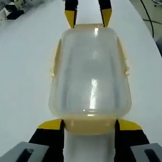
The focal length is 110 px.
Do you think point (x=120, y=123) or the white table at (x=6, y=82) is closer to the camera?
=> Point (x=120, y=123).
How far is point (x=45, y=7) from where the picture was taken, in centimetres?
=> Approx. 43.6 cm.
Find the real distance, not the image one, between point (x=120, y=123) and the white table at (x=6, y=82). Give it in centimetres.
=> Approx. 28.8 cm.
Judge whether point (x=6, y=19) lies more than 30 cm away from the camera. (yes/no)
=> Yes.
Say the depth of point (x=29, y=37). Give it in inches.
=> Approx. 12.5 in.
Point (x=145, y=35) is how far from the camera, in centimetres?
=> Approx. 26.8 cm.
